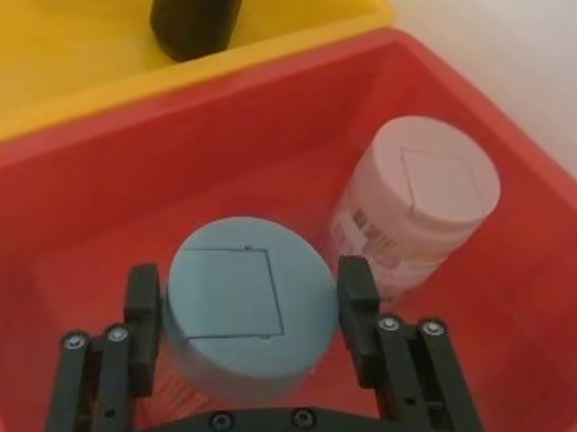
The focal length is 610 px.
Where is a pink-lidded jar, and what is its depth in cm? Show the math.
Location: (422, 186)
Edges: (360, 160), (459, 246)
Apparent span = sqrt((459 - 360)^2 + (246 - 160)^2) = 131 px
Physical span: about 4.6 cm
Distance from the camera = focal length * physical span / apparent span = 610 * 4.6 / 131 = 21.4 cm
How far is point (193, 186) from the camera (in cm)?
27.8
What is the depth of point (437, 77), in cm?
27.1
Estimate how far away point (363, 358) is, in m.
0.147
